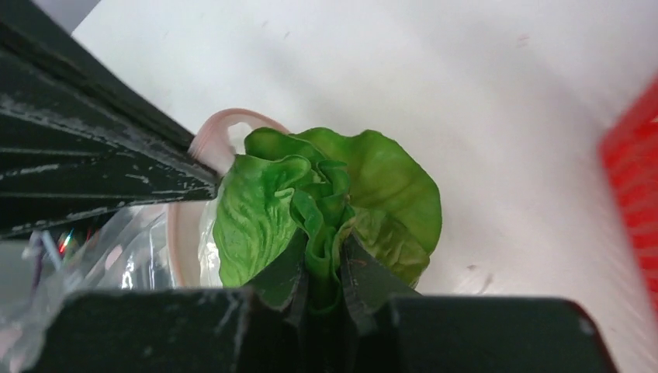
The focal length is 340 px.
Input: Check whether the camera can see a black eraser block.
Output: no
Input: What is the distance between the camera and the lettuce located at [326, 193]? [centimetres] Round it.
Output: approx. 13 cm
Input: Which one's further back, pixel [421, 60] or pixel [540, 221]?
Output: pixel [421, 60]
